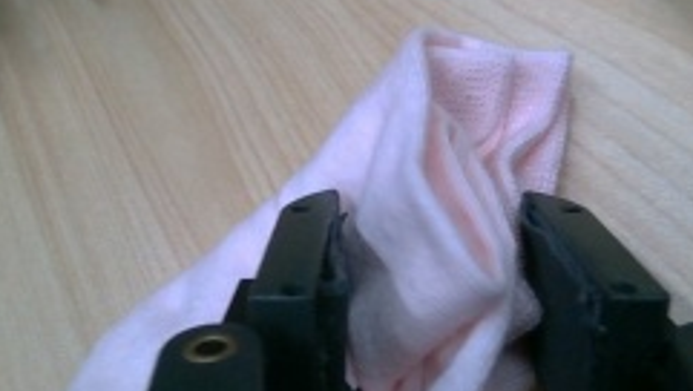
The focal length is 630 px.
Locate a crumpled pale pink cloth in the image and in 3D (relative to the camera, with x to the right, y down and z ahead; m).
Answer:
(458, 171), at (0.017, -0.004, 0.092)

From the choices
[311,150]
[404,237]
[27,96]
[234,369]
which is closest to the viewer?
[234,369]

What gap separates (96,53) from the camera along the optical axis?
0.601ft

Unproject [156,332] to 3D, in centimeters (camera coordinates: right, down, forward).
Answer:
(-3.2, 2.3, 10.8)

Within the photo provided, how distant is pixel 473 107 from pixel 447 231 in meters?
0.029

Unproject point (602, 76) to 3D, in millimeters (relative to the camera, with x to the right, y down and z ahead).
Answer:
(52, -24, 125)

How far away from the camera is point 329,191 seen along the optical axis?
94mm

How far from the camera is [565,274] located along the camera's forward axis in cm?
7.2

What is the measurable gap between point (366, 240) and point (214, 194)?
0.064m

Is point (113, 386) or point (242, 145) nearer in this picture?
point (113, 386)

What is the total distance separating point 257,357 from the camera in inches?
2.42

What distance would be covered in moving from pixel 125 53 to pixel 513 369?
14.2 cm

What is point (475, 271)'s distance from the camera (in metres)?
0.081

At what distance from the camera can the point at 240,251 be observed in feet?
0.344

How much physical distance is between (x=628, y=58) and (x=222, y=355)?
0.104m

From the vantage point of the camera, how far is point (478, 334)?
0.080 meters

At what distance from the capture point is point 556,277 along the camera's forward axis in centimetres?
7.5

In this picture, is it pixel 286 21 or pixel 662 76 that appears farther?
pixel 286 21
